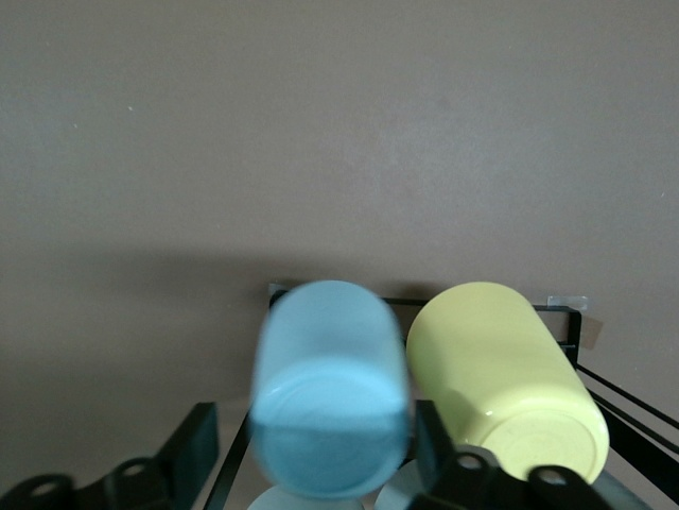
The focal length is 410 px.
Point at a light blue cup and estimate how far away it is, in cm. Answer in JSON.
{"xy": [331, 397], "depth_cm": 14.1}
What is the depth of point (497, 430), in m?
0.16
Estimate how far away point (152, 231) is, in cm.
29.6
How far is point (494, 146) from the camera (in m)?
0.30
